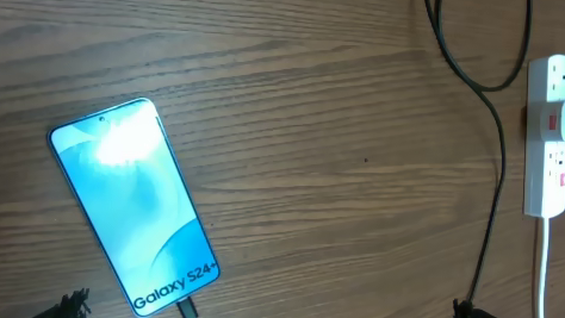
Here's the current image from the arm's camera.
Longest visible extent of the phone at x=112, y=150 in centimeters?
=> 15.6
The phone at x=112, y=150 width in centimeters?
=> 7.4
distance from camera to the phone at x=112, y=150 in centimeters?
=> 27.9
